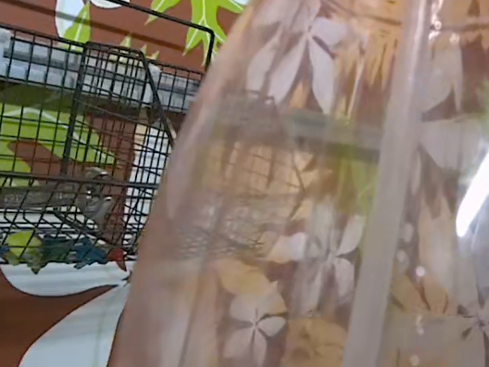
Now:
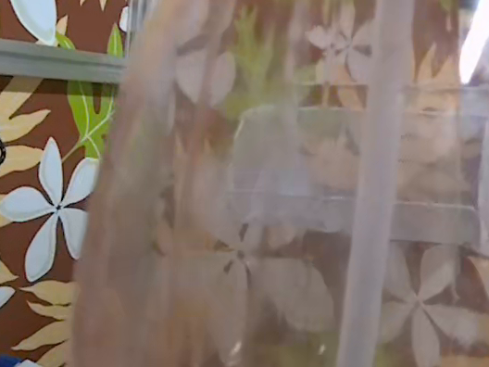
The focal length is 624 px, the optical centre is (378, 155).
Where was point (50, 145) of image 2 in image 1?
[326, 200]
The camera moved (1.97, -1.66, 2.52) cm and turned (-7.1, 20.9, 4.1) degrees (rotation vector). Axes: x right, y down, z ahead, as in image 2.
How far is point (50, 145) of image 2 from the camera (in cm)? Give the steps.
In image 1: (326, 200)
Lens distortion: small
With the camera's turn undone = (326, 200) rotated by (7.1, -20.9, -4.1) degrees = (79, 135)
Shift in x = 79 - 50 = 29 px
Pixels from centre = 79 - 378 = -299 px
Depth = (focal length * move right - pixels from centre * move ahead) / shift = (624 * 1.97 - (-299) * 2.52) / 29 = (1229.28 - (-753.48)) / 29 = 1982.76 / 29 = 68.4 cm
